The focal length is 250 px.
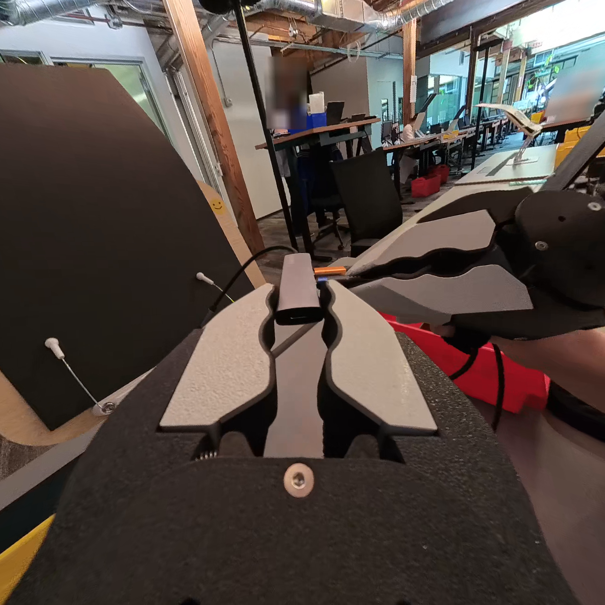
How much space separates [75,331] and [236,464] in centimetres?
33.0

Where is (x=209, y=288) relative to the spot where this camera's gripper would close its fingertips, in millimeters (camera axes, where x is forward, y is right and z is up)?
(231, -137, 13)

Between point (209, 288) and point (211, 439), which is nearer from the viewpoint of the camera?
point (211, 439)

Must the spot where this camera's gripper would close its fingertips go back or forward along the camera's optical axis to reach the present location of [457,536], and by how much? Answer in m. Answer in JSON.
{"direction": "back", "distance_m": 0.101}

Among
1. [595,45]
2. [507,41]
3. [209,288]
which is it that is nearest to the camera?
[209,288]

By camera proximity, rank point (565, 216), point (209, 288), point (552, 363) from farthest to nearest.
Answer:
point (209, 288), point (552, 363), point (565, 216)

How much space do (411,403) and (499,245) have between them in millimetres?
142

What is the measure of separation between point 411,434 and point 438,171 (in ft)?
18.355

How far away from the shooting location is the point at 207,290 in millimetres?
373

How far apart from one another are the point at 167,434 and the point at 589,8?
7662 millimetres

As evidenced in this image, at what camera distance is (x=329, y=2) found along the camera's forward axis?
141.65 inches

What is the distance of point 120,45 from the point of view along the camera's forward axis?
289.0cm

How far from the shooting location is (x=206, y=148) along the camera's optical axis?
4.167 meters

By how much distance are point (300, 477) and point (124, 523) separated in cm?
3.1

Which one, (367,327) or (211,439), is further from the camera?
(367,327)

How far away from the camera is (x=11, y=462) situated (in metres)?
1.321

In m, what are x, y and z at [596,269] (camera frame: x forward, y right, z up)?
(0.129, 0.150, 0.017)

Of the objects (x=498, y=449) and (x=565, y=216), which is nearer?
(x=498, y=449)

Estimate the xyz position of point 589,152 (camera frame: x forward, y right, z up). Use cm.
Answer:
(51.6, 58.3, 30.4)

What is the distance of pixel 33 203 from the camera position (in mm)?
283

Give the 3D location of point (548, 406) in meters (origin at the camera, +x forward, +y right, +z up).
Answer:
(0.325, 0.314, -0.134)

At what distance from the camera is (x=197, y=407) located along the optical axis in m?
0.066

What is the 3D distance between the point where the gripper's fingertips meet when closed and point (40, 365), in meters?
0.303

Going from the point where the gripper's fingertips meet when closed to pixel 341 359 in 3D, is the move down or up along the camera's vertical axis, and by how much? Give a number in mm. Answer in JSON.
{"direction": "down", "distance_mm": 27}

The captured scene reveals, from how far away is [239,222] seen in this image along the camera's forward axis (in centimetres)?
307.5

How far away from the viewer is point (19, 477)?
0.386 m

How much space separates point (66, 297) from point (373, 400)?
1.158ft
